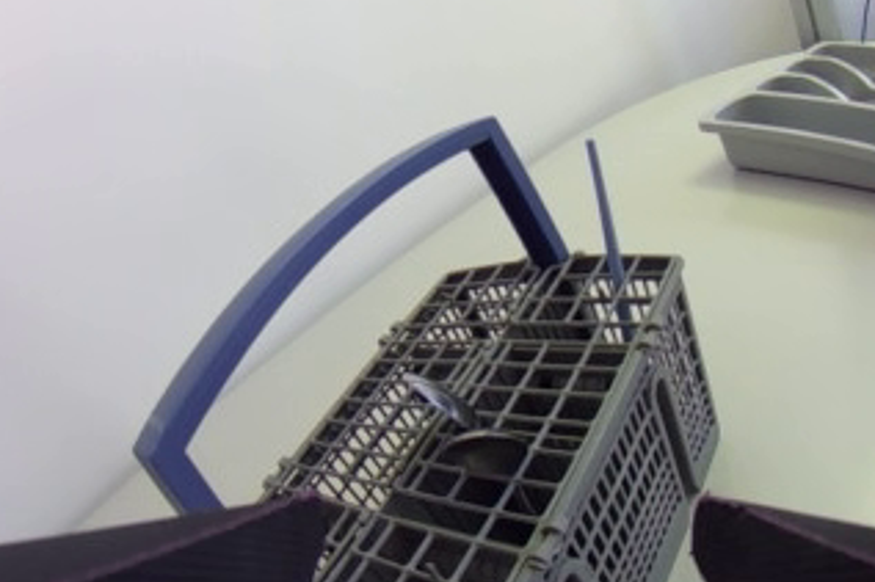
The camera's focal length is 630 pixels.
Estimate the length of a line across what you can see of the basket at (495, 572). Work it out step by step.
Actual size ≈ 17.7 cm
Opposite edges: (364, 371), (669, 569)
Size in the image = √((669 - 364)² + (569 - 371)²) = 364 px
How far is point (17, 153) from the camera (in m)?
0.460
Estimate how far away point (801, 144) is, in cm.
48.2
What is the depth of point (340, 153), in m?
0.685
